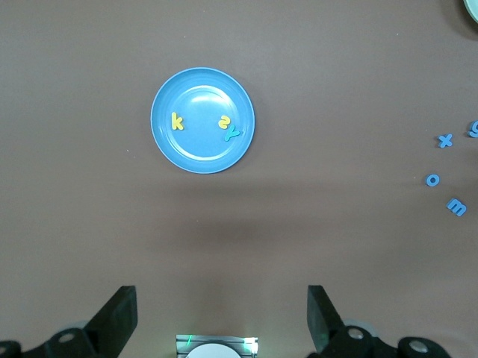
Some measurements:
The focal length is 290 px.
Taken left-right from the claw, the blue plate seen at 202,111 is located seven centimetres to the left.
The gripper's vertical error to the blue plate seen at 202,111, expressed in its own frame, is sixteen centimetres up.
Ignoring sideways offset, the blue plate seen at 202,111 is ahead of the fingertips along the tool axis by forty-one centimetres.
